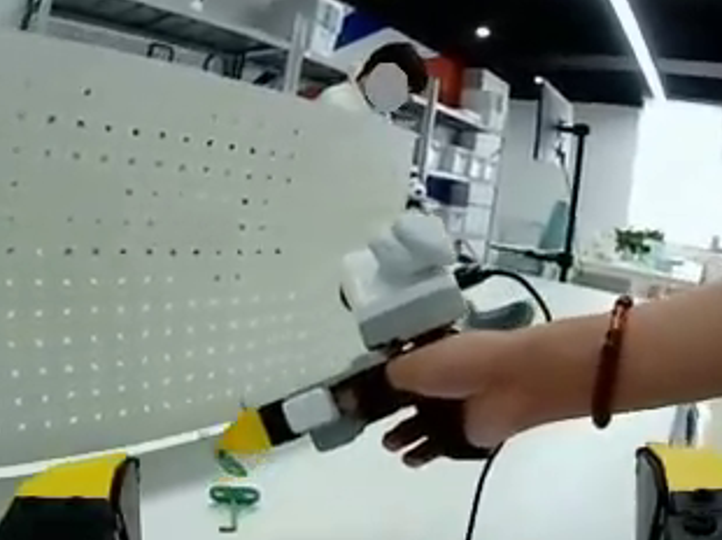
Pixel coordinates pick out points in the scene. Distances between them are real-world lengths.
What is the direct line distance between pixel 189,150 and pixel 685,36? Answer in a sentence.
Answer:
They're about 16.2 feet apart.
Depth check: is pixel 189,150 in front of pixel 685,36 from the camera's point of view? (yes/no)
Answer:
yes
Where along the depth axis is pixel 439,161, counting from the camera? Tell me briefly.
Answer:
Roughly 13.8 feet from the viewpoint.
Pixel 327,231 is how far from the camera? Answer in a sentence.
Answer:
It's about 1.9 feet away.
